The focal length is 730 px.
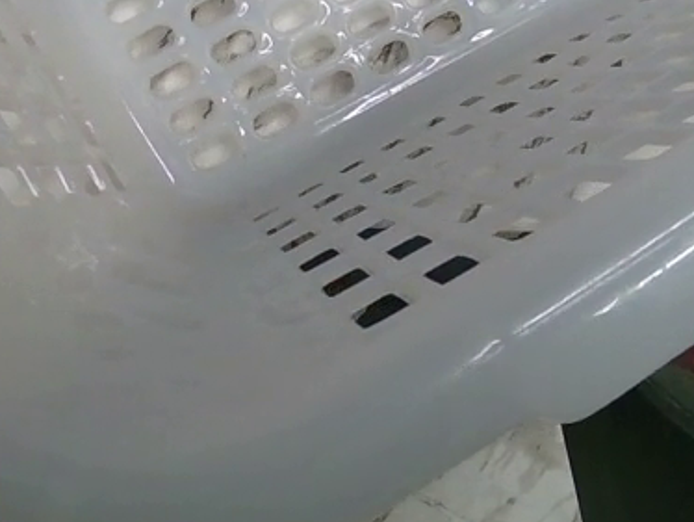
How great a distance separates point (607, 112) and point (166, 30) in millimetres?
102

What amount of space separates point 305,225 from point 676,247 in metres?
0.068

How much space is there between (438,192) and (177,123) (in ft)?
0.256

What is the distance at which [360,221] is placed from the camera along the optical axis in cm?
11.8

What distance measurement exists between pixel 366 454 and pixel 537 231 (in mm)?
33

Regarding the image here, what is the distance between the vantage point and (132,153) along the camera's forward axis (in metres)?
0.165

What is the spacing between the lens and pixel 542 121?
0.406 feet

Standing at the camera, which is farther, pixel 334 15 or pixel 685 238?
pixel 334 15

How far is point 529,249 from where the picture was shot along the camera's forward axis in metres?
0.079

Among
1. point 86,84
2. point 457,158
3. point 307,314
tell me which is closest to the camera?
point 307,314

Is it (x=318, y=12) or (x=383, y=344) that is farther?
(x=318, y=12)

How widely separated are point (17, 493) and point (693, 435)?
0.234ft

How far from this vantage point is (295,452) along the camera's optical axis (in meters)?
0.068

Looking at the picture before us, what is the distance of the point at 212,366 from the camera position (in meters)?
0.082

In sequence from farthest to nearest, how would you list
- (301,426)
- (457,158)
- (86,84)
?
(86,84)
(457,158)
(301,426)

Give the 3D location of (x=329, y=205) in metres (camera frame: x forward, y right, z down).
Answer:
(0.135, -0.003, -0.010)

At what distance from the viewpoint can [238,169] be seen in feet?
0.556

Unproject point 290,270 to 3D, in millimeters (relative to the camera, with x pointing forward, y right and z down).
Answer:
(110, -8, 1)

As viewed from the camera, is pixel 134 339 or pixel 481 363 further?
pixel 134 339

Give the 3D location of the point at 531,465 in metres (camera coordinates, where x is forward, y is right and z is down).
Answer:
(0.188, 0.048, 0.053)

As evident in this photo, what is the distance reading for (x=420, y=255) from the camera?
0.093m

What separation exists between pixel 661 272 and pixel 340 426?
0.122ft

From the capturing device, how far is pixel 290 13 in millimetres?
170
